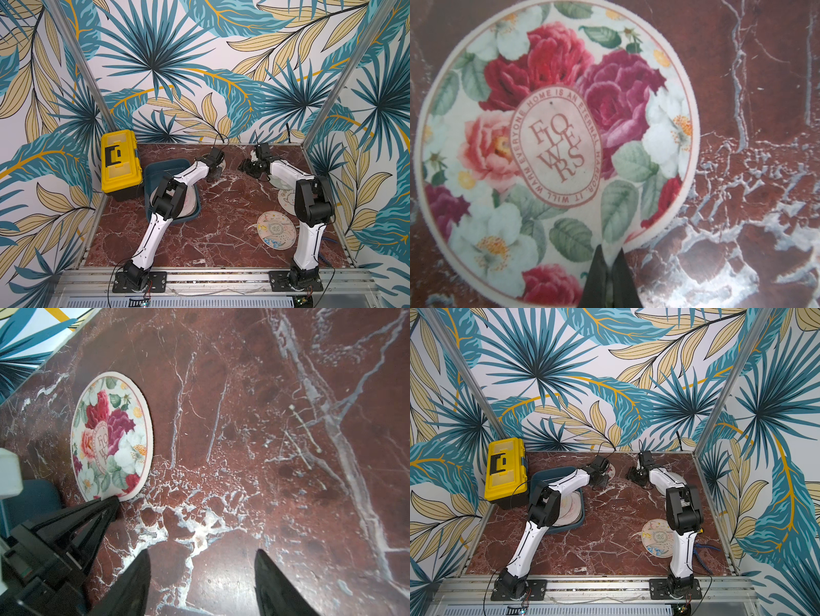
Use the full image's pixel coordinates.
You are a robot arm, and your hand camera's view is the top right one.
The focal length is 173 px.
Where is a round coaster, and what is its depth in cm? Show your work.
Location: (555, 148)
Opposite edges: (437, 243), (668, 43)
Size in the image = √((668 − 437)² + (243 − 43)²) = 306 px
True size ≈ 17.6 cm
Depth = focal length × true size ÷ size in the image = 173 × 17.6 ÷ 306 = 10.0 cm
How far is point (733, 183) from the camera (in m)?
0.101
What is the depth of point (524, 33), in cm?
10.8
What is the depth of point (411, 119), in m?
0.108
